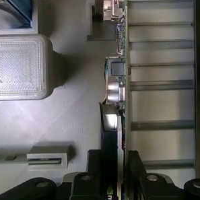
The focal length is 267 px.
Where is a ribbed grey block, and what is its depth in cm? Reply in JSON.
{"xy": [17, 67], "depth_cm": 11.5}
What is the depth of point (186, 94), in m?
0.260
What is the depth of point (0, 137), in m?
0.253
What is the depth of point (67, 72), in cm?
25.3
